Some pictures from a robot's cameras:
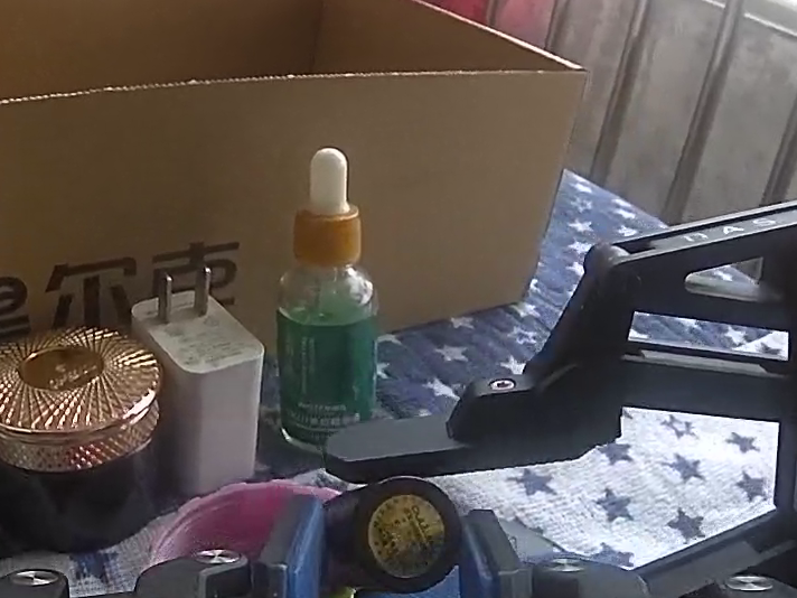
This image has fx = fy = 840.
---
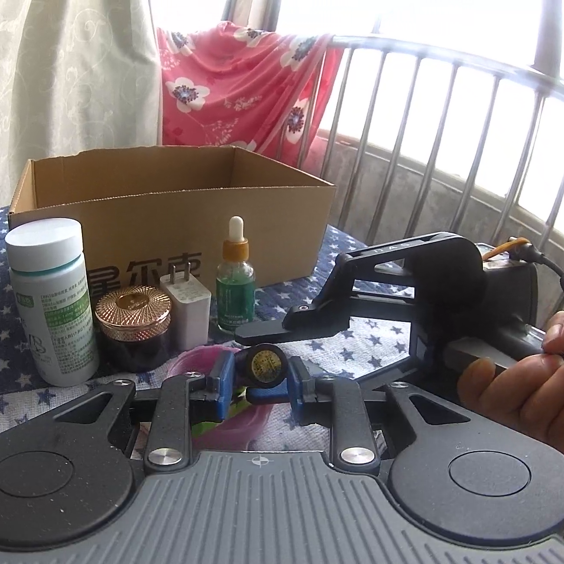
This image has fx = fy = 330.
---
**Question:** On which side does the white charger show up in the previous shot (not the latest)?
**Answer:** left

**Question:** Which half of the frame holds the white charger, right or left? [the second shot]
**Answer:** left

